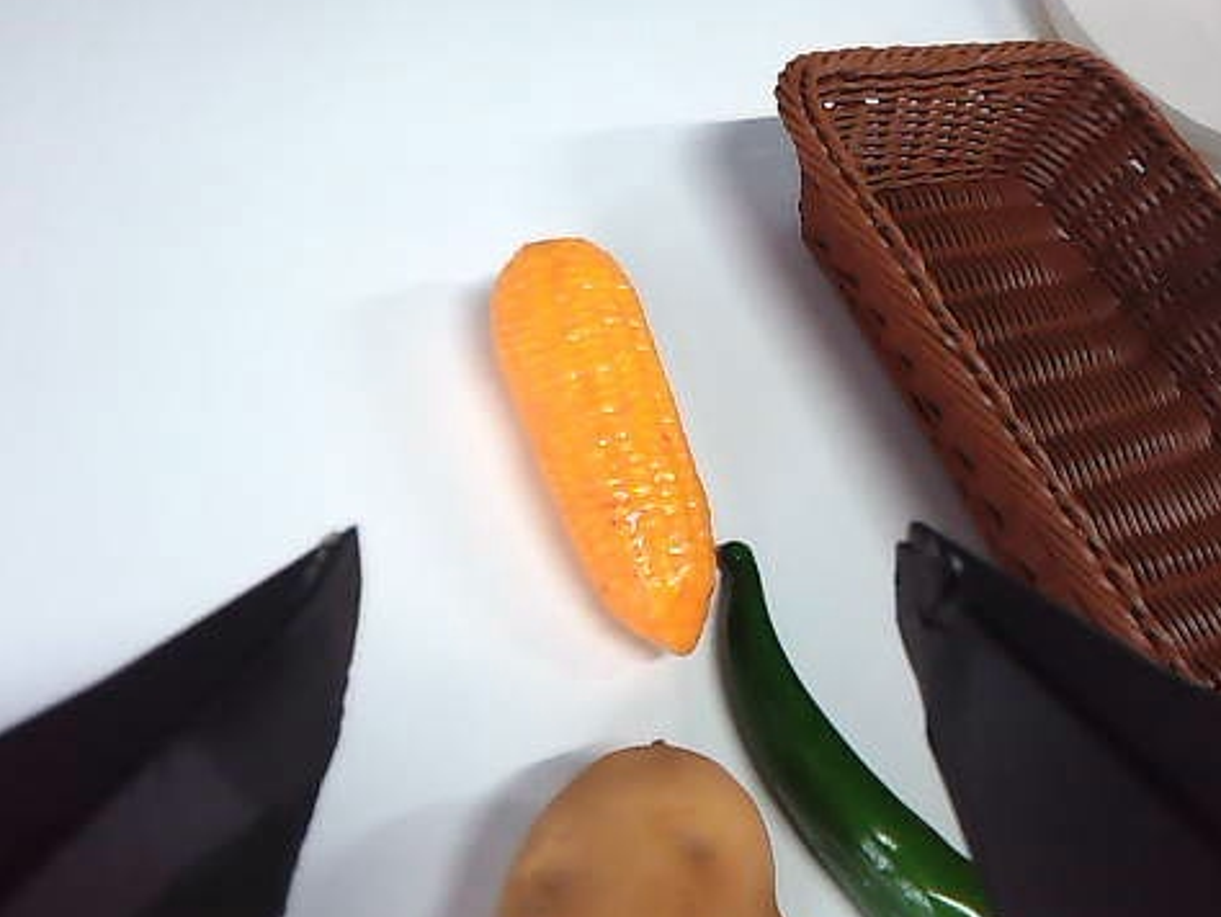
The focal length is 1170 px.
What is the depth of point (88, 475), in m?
0.327
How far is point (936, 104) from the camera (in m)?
0.481
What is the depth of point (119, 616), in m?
0.308
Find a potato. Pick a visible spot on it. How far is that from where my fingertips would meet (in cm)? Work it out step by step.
Where the fingertips would meet: pixel (632, 568), depth ≈ 13.3 cm
Potato: pixel (645, 856), depth ≈ 25.3 cm
Forward = object depth − fingertip depth = 25.3 − 13.3 = 12.0 cm
Right of the fingertips ≈ 0.3 cm
Down from the fingertips ≈ 8.6 cm
Distance = √(forward² + right² + down²) = √(12.0² + 0.3² + 8.6²) = 14.8 cm
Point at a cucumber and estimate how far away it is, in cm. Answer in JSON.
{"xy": [833, 779], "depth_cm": 31.7}
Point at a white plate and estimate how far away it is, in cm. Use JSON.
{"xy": [1193, 32], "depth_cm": 70.7}
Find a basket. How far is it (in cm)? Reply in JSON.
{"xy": [1103, 359], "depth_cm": 46.7}
